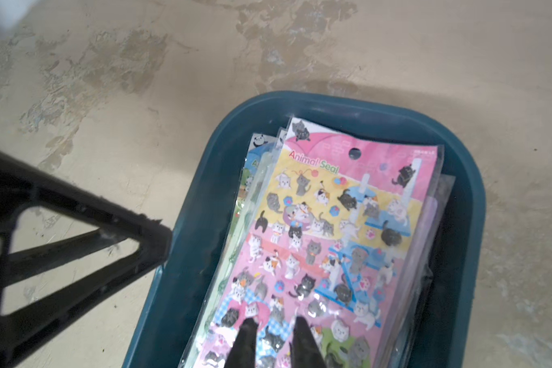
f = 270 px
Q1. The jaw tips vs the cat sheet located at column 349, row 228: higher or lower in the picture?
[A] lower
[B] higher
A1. A

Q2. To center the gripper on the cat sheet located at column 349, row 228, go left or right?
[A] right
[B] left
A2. A

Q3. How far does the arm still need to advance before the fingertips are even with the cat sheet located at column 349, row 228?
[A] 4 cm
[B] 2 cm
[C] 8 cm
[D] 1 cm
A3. C

